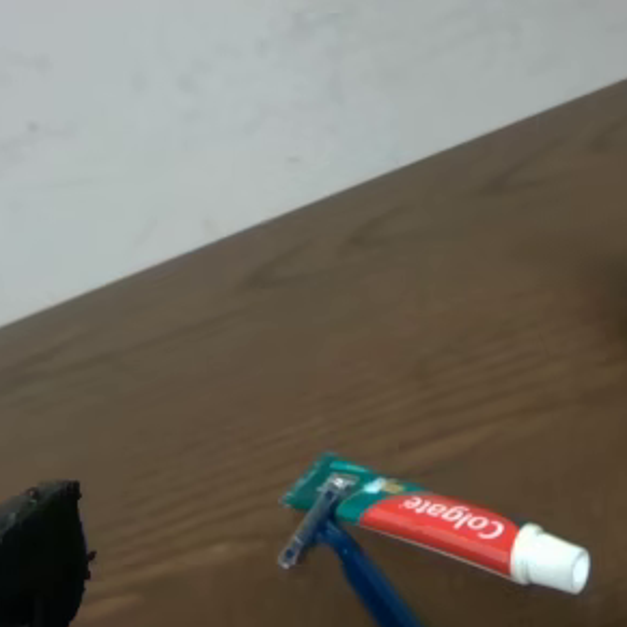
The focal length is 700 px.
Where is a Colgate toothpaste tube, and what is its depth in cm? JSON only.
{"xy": [386, 507], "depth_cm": 29.4}
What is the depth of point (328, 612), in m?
0.280
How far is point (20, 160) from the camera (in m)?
0.559
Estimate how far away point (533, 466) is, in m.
0.312
